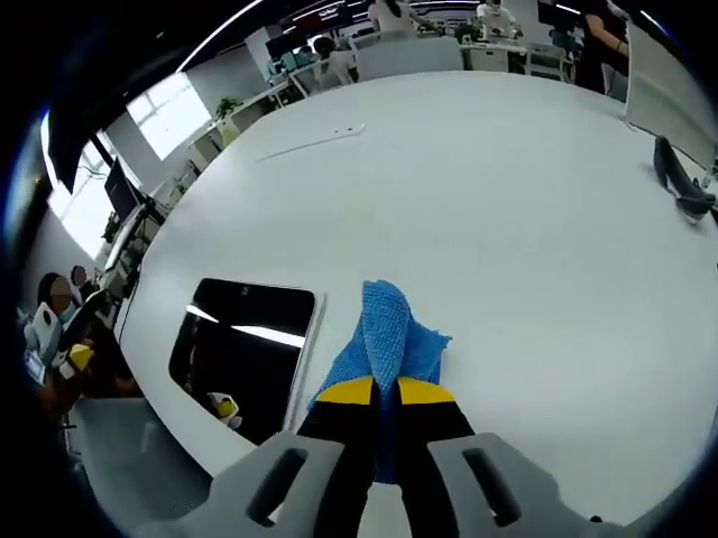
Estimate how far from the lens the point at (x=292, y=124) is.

22.0 in.

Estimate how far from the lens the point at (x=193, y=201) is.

19.8 in.

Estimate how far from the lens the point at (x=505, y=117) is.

12.5 in.

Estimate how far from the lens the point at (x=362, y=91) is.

23.2 in.

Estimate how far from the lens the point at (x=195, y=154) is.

134.5 in.

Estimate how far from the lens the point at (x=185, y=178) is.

138.7 in.

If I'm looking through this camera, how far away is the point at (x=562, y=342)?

5.1 in.

